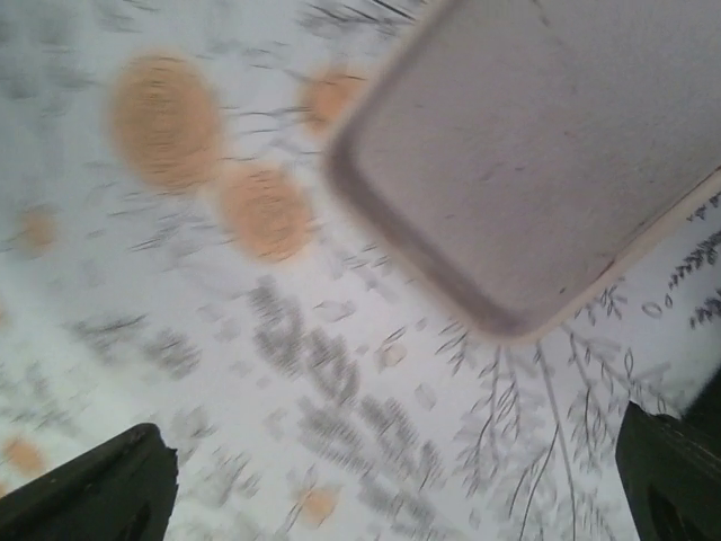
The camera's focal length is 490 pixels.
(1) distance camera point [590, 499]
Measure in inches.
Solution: approx. 5.6 inches
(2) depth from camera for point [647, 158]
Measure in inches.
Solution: approx. 4.4 inches
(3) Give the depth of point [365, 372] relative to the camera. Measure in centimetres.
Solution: approx. 15.2 centimetres
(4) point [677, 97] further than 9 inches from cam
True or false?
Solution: false
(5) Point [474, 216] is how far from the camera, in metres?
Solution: approx. 0.128 metres
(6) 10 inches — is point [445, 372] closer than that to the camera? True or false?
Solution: true
